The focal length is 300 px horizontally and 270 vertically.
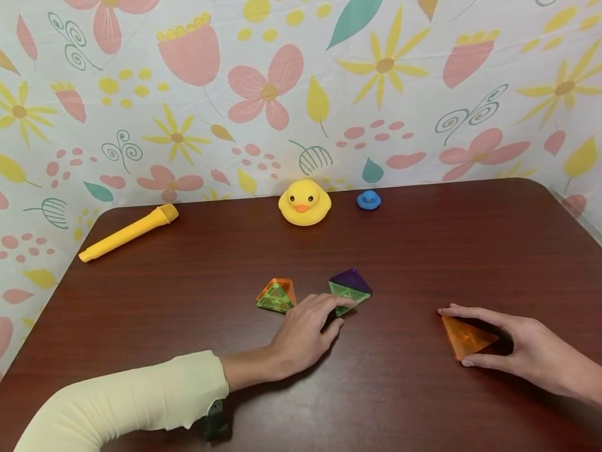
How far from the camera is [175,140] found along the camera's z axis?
0.533m

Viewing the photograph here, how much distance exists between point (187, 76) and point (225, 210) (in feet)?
1.120

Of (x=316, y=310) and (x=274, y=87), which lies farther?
(x=274, y=87)

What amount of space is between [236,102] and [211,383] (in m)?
0.458

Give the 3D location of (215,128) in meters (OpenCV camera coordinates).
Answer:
(-0.154, -0.195, 0.519)

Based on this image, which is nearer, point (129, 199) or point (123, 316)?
point (123, 316)

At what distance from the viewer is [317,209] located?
60.6cm

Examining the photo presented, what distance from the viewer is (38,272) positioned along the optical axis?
0.502 metres

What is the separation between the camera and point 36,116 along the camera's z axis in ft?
1.597

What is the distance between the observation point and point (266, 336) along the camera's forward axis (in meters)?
0.480

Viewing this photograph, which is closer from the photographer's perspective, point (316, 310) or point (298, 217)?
point (316, 310)

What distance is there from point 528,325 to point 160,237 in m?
0.639

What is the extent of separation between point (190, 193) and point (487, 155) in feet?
2.050

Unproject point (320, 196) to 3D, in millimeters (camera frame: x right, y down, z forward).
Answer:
(37, -66, 607)

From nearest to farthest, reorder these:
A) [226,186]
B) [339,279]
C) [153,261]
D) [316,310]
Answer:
1. [316,310]
2. [339,279]
3. [153,261]
4. [226,186]

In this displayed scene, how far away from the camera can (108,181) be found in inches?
25.40

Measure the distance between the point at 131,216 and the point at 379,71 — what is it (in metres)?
0.668

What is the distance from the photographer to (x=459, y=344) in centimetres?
45.9

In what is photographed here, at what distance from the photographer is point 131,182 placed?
0.640 metres

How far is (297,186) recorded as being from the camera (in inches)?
23.54

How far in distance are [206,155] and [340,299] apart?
1.276 ft

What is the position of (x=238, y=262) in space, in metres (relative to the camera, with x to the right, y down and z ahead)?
(-0.124, 0.080, 0.580)

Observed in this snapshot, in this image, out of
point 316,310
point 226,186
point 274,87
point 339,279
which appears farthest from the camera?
point 226,186
